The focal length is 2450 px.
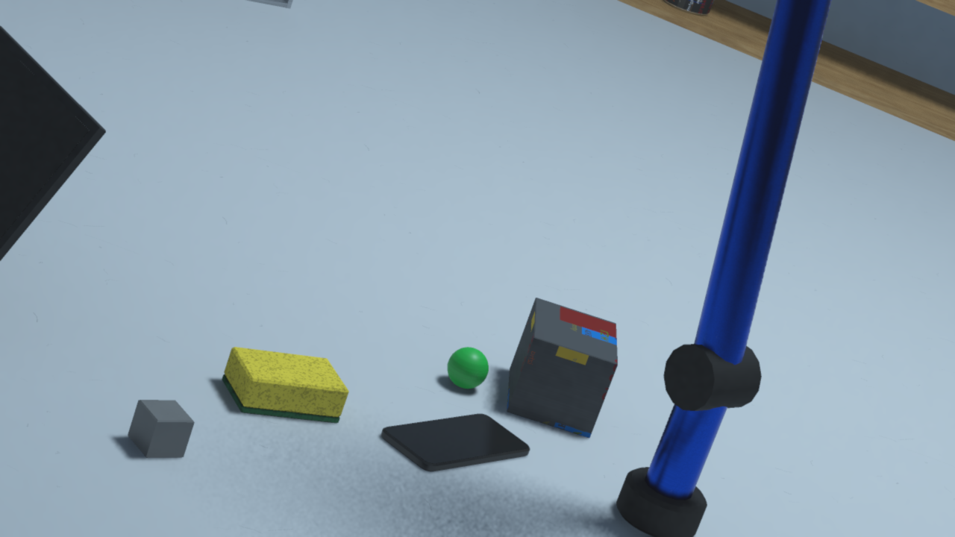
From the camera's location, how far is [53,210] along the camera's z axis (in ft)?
7.917

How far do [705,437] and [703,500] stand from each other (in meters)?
0.070

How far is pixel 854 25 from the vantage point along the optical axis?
4395 millimetres

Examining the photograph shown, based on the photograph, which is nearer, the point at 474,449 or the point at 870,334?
the point at 474,449

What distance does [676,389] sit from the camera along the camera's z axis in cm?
214.6

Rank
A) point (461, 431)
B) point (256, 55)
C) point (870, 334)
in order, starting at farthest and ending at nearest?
point (256, 55) > point (870, 334) > point (461, 431)

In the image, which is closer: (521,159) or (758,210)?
(758,210)

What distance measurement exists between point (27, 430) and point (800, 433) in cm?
88.0

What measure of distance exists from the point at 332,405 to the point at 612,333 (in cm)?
33.3

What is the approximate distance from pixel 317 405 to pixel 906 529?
0.613 meters

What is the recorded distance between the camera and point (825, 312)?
289.0cm

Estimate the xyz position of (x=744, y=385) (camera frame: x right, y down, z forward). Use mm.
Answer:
(235, 102, 2146)

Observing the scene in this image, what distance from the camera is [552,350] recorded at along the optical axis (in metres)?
2.298

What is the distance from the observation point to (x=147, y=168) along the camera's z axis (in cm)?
260.3

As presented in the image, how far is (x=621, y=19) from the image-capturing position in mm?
3875

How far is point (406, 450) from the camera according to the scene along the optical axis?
7.083ft

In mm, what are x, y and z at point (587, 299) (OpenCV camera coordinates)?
(120, 34, 2672)
